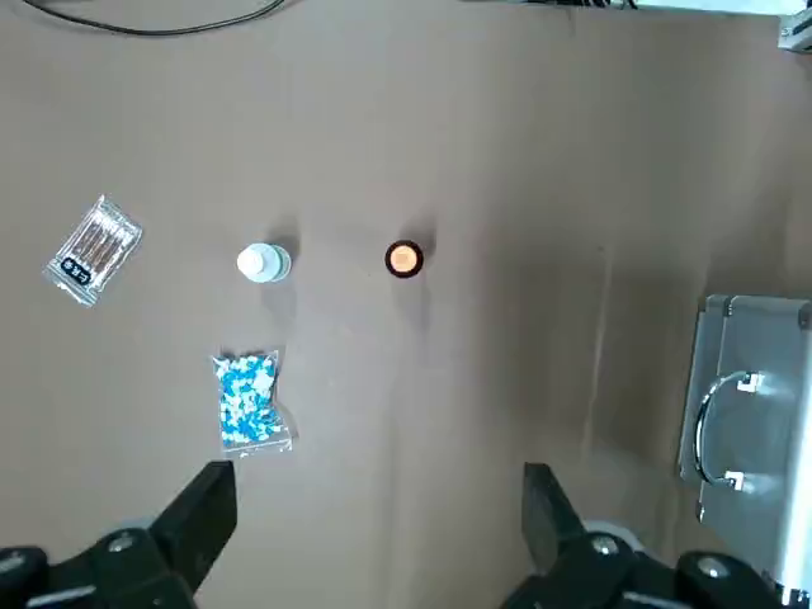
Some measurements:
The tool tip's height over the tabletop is 491 millimeters.
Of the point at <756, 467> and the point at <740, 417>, the point at <756, 467> is higher.
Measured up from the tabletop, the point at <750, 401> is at 179 millimeters.
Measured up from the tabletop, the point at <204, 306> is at 0 millimeters.
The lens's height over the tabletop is 642 millimeters.
